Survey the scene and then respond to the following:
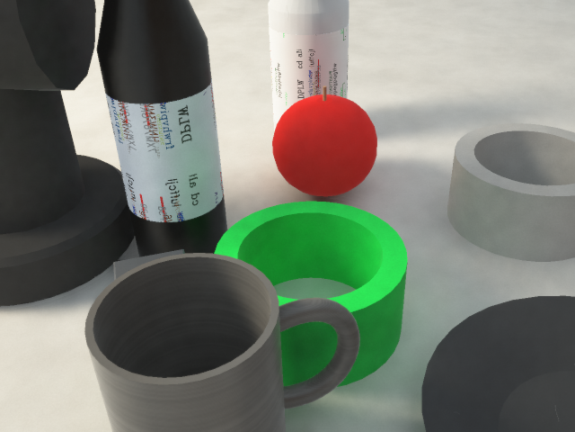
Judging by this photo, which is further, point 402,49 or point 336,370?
point 402,49

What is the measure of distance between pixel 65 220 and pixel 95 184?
45 millimetres

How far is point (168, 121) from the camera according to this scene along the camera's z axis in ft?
1.093

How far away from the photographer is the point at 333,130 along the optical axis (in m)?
0.417

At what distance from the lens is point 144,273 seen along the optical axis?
0.260 m

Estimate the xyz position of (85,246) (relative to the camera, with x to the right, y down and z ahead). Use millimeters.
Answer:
(-121, 18, 371)

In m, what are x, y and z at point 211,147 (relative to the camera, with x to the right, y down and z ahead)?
(-0.044, -0.040, 0.361)

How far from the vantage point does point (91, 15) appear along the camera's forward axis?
37.5cm

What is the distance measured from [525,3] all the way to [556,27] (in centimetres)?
11.9

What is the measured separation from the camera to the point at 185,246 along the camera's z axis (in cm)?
37.9

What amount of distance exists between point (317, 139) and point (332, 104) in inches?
1.20

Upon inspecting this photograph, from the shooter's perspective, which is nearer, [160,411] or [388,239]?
[160,411]

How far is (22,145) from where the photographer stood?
350 mm

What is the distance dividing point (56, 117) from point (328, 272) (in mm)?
187

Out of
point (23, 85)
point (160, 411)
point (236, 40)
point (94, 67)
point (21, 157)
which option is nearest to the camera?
point (160, 411)

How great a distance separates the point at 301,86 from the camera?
1.646 ft

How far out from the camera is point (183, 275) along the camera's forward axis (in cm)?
26.9
